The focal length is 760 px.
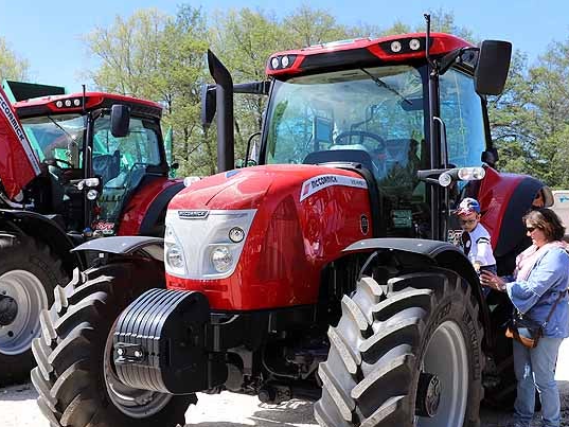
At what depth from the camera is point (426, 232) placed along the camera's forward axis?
514 centimetres

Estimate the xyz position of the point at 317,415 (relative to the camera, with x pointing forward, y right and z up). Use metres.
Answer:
(3.59, 0.15, -0.95)

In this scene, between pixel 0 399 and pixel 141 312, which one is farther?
pixel 0 399

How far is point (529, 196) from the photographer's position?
20.6ft

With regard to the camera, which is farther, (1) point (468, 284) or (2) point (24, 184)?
(2) point (24, 184)

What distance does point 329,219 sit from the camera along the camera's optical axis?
4.51 m

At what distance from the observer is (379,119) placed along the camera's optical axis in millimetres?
5262

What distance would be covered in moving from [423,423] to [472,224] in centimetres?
161

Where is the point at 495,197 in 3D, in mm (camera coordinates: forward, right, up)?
(6168, 1659, 123)

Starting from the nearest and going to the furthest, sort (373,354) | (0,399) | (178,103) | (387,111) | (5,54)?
1. (373,354)
2. (387,111)
3. (0,399)
4. (178,103)
5. (5,54)

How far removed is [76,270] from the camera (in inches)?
193

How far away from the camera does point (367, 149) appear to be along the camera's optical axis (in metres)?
5.20

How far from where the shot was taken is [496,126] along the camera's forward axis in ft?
112

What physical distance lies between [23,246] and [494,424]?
14.5 feet

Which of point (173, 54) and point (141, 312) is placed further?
point (173, 54)

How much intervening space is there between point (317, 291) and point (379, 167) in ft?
3.63

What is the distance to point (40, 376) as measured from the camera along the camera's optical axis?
4502 millimetres

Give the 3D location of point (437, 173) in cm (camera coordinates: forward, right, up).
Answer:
(495, 97, 26)

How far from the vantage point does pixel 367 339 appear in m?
3.63

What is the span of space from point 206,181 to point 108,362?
1.22 meters

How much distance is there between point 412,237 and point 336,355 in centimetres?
165

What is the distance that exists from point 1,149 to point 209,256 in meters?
4.20

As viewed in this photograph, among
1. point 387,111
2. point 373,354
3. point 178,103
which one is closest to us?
point 373,354
